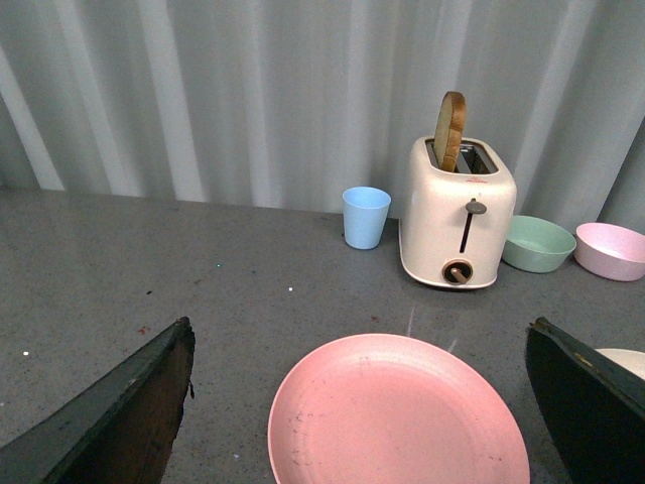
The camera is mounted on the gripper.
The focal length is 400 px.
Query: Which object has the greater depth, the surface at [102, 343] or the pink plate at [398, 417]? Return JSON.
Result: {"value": "surface at [102, 343]"}
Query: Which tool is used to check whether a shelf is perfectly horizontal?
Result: A spirit level
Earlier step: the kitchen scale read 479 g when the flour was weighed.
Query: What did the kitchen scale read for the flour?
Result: 479 g
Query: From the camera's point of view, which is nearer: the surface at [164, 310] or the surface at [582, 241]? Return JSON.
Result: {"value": "surface at [164, 310]"}
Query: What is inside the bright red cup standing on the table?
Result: The cup on the table is light blue, not red, and its contents can't be seen.
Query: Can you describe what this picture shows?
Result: Two dark gripper jaws reach over a dark grey tabletop with a pink plate, a cream toaster with bread sticking out, a light blue cup, and green and pink bowls, in front of a grey curtain.
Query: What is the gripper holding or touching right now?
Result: The gripper isn't holding or touching anything; its jaws are open and empty.
